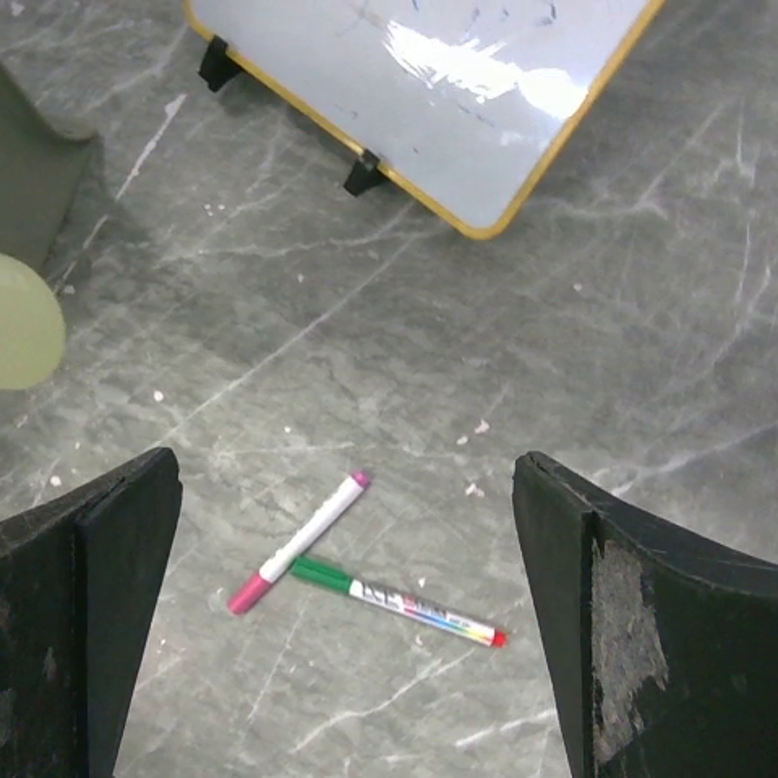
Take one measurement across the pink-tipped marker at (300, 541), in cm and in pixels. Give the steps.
Physical size: about 12.3 cm
Opposite edges: (232, 611), (366, 475)
Apparent size = sqrt((366 - 232)^2 + (611 - 475)^2) = 191 px
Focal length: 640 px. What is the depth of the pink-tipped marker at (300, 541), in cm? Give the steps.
Distance = focal length * physical size / apparent size = 640 * 12.3 / 191 = 41.2 cm
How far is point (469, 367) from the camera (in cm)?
42.9
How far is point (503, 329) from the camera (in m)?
0.431
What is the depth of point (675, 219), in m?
0.430
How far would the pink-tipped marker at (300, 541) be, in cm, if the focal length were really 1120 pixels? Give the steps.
Distance = focal length * physical size / apparent size = 1120 * 12.3 / 191 = 72.1 cm
